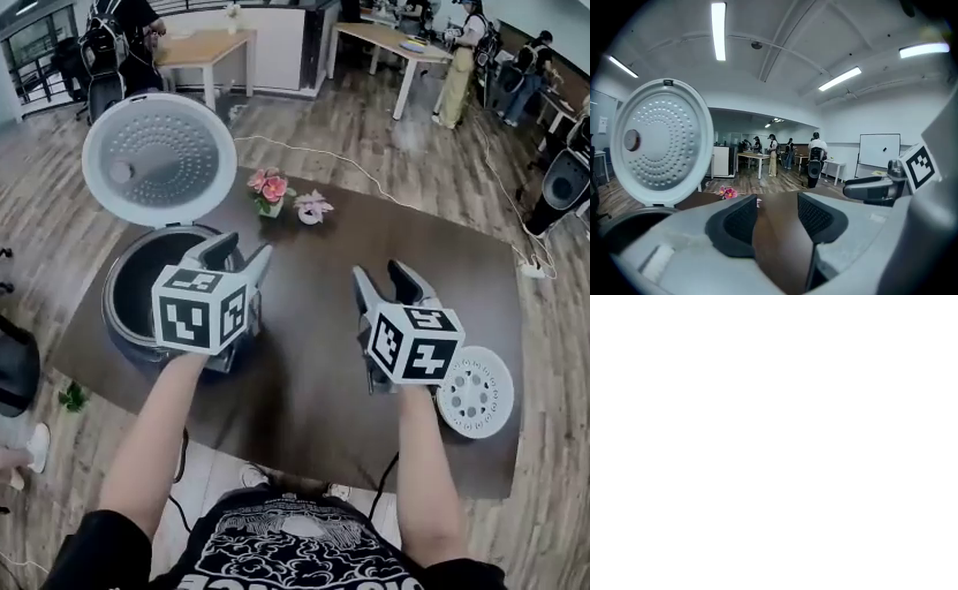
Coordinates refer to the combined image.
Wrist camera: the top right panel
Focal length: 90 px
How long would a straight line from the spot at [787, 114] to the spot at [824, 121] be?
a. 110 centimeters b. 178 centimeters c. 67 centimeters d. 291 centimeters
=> b.
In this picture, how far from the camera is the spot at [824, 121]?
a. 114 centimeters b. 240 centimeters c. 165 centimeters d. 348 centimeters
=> d.
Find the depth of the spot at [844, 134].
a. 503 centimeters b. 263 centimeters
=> b.
